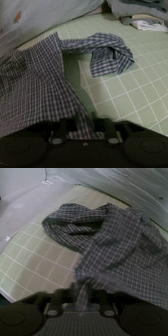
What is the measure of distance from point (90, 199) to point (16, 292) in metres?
0.460

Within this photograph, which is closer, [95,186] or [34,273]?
[34,273]

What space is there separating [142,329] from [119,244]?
0.230 m

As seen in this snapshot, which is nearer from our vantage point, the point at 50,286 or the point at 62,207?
the point at 50,286

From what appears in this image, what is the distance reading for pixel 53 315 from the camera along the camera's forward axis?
5.2 centimetres

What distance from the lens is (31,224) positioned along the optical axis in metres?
0.277

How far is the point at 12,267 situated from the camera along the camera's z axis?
19.6 cm

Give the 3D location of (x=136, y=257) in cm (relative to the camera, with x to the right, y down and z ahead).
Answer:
(15.7, 1.4, 25.7)

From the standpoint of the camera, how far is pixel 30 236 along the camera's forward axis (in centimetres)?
25.5

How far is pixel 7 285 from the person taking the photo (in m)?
0.169

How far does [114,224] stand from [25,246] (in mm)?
253

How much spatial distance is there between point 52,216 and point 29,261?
148 mm

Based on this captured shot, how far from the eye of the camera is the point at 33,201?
34.8 cm

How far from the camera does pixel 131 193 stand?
1.281 ft

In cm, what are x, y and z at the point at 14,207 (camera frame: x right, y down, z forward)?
(-30.5, -20.8, 31.4)

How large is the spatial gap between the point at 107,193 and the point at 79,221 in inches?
13.88

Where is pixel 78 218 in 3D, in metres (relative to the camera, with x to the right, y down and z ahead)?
(-0.014, -0.099, 0.270)

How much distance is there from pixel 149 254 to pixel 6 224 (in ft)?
1.645

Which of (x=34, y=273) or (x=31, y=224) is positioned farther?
(x=31, y=224)

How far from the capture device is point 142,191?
346 millimetres

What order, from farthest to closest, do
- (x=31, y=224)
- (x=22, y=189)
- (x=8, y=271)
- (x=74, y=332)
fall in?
(x=22, y=189), (x=31, y=224), (x=8, y=271), (x=74, y=332)

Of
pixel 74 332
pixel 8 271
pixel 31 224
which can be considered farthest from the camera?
pixel 31 224

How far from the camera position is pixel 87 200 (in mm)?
401
